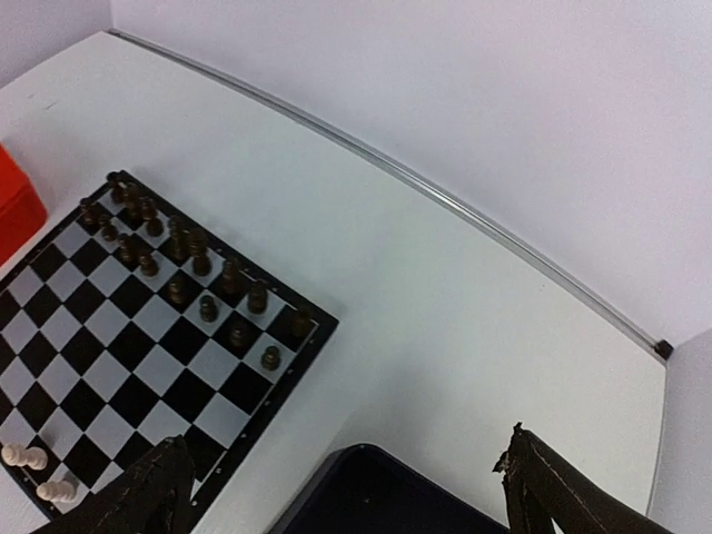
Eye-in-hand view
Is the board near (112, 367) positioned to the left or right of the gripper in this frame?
left

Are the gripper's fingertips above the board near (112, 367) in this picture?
no

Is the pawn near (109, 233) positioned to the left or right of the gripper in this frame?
left

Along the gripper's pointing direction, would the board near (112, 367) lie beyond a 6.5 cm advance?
yes

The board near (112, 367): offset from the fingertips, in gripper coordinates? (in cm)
left 18.4 cm, down 9.7 cm, forward 13.6 cm

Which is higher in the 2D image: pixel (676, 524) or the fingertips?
the fingertips

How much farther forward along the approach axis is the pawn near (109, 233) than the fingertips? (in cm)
about 23.0 cm

